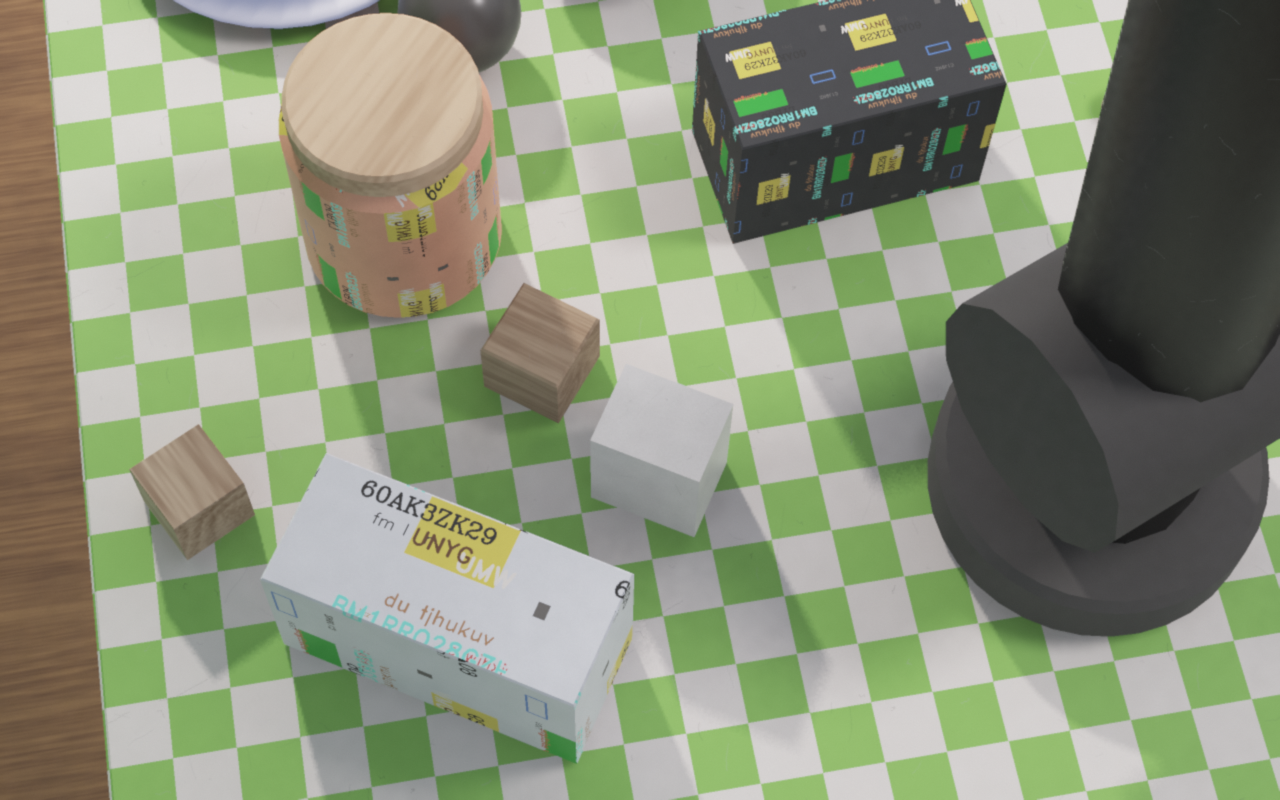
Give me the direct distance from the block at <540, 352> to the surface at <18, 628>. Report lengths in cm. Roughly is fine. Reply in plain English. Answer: ~80 centimetres
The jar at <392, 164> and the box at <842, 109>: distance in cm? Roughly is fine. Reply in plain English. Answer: Close to 20 centimetres.
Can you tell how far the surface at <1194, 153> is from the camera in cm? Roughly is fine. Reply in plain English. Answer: Approximately 70 centimetres.
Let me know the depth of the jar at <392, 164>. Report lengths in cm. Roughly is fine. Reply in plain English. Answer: 92 centimetres, roughly.
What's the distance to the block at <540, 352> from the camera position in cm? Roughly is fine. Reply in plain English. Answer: About 98 centimetres.
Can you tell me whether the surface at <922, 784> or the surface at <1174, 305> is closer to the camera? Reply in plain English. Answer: The nearer one is the surface at <1174, 305>.
